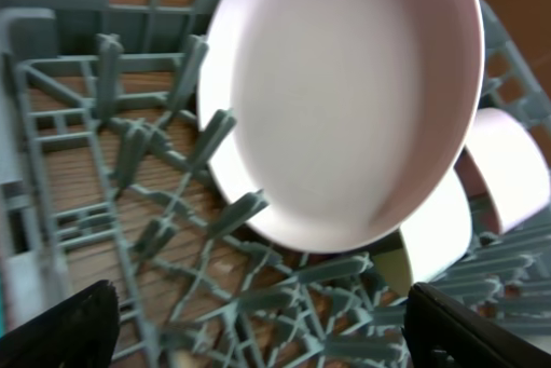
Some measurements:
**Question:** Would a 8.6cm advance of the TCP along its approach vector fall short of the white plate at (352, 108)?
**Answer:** Yes

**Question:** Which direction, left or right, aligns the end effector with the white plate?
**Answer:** From what I can see, right.

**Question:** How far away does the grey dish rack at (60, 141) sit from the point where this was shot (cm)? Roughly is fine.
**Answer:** Around 23cm.

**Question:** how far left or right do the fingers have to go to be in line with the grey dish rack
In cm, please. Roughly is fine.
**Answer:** Estimate: 13cm left.

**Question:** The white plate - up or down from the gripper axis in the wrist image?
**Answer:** It has to go up to point at the white plate.

